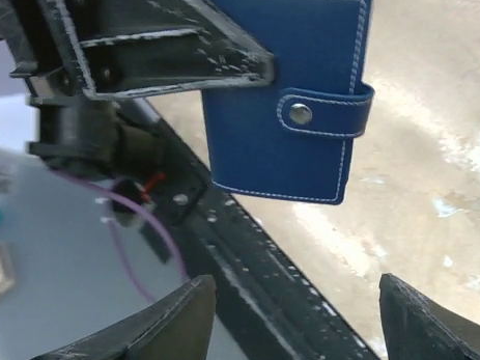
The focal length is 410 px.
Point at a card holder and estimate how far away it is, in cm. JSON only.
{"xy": [282, 136], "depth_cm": 19.6}
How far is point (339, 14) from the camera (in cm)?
16.5
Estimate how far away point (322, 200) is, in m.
0.213
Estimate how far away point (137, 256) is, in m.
0.542
